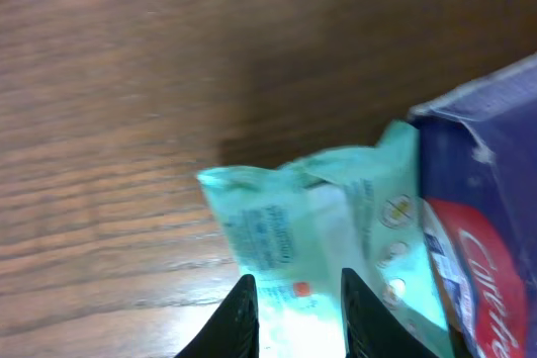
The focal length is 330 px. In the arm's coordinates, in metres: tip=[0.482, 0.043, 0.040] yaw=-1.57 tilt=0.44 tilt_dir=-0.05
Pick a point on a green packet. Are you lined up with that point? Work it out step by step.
Green packet: pixel (319, 215)
Where the gripper would land: (288, 280)
Offset right in the picture ~ 0.011 m
Offset up in the picture ~ 0.023 m
Picture right, in the arm's axes = (cos(yaw), sin(yaw)) = (cos(-1.57), sin(-1.57)) = (0.001, -1.000)
Picture up, in the arm's axes = (-sin(yaw), cos(yaw)) = (1.000, 0.001)
Move = offset right * picture right + offset up * picture up = 0.011 * (0.001, -1.000) + 0.023 * (1.000, 0.001) = (0.023, -0.011) m
New position = tip + move = (0.482, 0.043) + (0.023, -0.011) = (0.505, 0.032) m
Distance to move = sqrt(0.023**2 + (-0.011)**2) = 0.025 m
Lined up (within 0.02 m)? 0.025 >= 0.02, so no
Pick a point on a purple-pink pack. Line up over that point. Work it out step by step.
Purple-pink pack: pixel (519, 130)
Where the gripper would land: (288, 280)
Offset right in the picture ~ 0.063 m
Offset up in the picture ~ 0.049 m
Picture right, in the arm's axes = (cos(yaw), sin(yaw)) = (cos(-1.57), sin(-1.57)) = (0.001, -1.000)
Picture up, in the arm's axes = (-sin(yaw), cos(yaw)) = (1.000, 0.001)
Move = offset right * picture right + offset up * picture up = 0.063 * (0.001, -1.000) + 0.049 * (1.000, 0.001) = (0.049, -0.063) m
New position = tip + move = (0.482, 0.043) + (0.049, -0.063) = (0.531, -0.020) m
Distance to move = sqrt(0.049**2 + (-0.063)**2) = 0.080 m
Lined up to begin with (within 0.02 m)? 0.080 >= 0.02, so no
